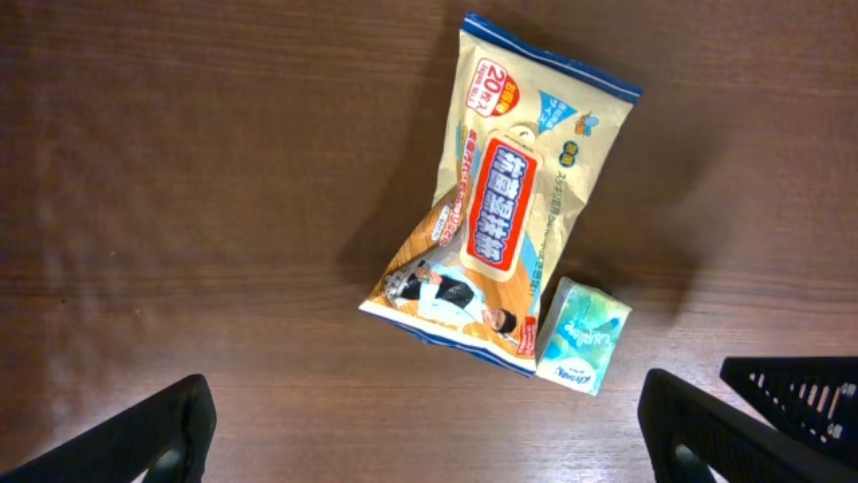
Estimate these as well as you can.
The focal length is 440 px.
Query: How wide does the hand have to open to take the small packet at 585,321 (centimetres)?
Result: Best guess: 5.4cm.
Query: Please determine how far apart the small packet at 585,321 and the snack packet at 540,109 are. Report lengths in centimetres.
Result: Straight line: 15.5cm.
